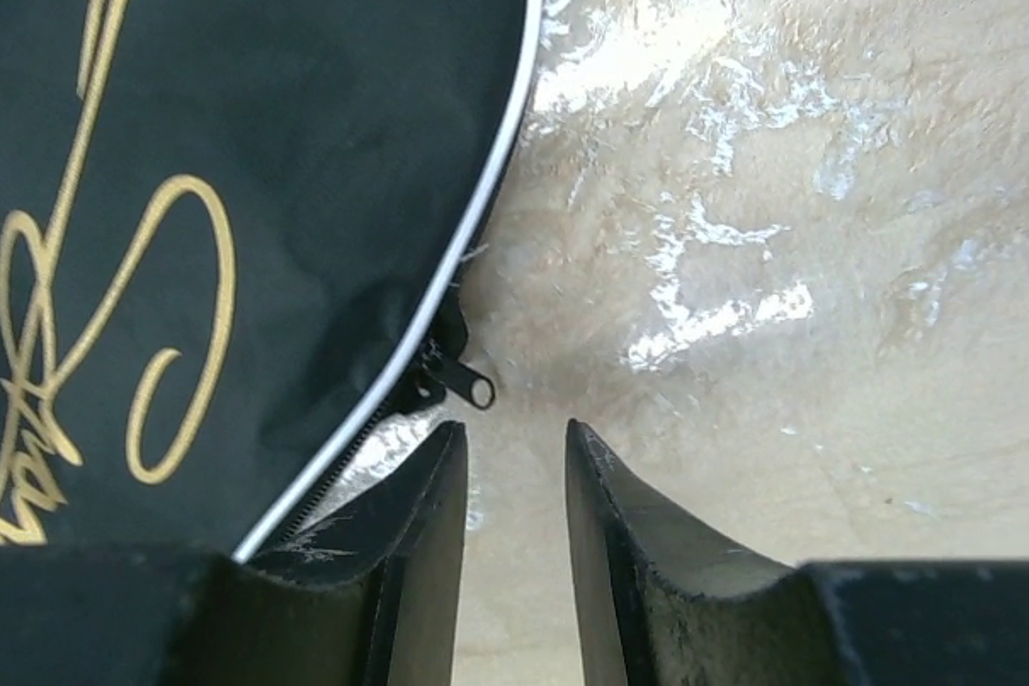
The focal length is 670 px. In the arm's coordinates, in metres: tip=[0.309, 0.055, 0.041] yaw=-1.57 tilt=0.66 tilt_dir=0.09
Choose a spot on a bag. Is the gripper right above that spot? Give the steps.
Bag: at (237, 148)
Where the gripper would land: (523, 398)
Gap right in the image ~ -0.056 m
Gap up in the image ~ 0.062 m
Image right, in the arm's axes = (cos(yaw), sin(yaw)) = (cos(-1.57), sin(-1.57)) = (0.001, -1.000)
Image up, in the arm's axes = (-sin(yaw), cos(yaw)) = (1.000, 0.001)
Move = gap right * image right + gap up * image up = -0.056 * (0.001, -1.000) + 0.062 * (1.000, 0.001) = (0.062, 0.056) m
New position = tip + move = (0.309, 0.055) + (0.062, 0.056) = (0.371, 0.111) m
Distance to move = sqrt(0.062**2 + 0.056**2) = 0.084 m
Lined up (within 0.02 m)? 0.084 >= 0.02, so no
